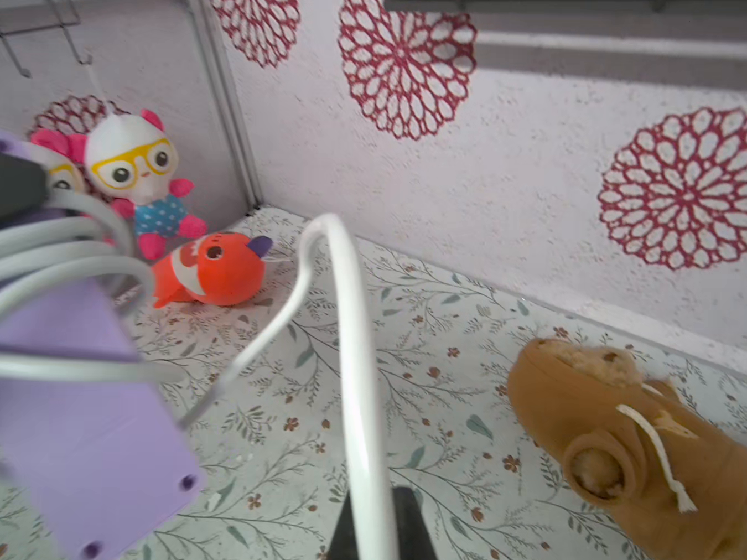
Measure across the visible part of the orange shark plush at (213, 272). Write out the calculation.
Physical size ≈ 9.1 cm
Edge pixels: (212, 235), (214, 304)
Size in pixels = √((214 - 212)² + (304 - 235)²) = 69 px
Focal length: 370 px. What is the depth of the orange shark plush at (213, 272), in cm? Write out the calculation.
Distance from the camera = focal length · physical size / size in pixels = 370 · 9.1 / 69 = 48.8 cm
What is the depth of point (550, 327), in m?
0.505
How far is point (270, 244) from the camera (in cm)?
54.5
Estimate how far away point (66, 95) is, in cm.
52.5
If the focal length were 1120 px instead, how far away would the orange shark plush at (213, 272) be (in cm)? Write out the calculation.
Distance from the camera = focal length · physical size / size in pixels = 1120 · 9.1 / 69 = 147.7 cm
